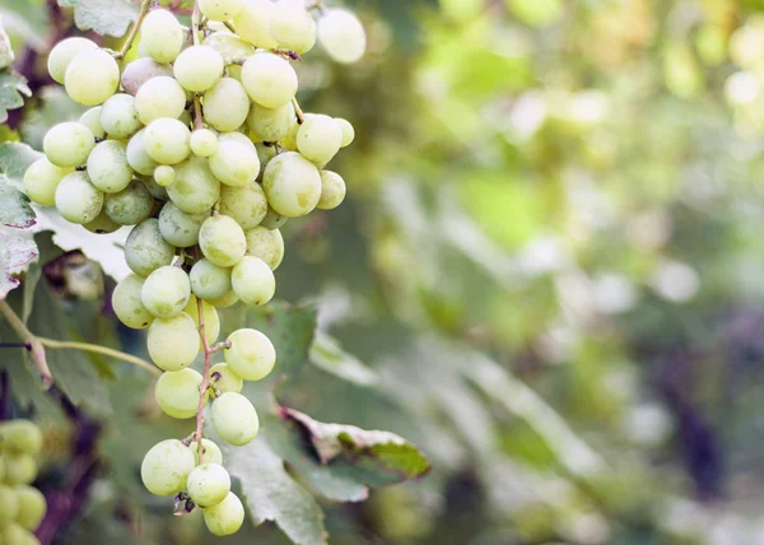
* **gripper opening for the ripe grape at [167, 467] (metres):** 0.017
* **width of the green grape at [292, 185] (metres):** 0.018
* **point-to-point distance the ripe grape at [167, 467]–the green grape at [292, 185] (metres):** 0.093
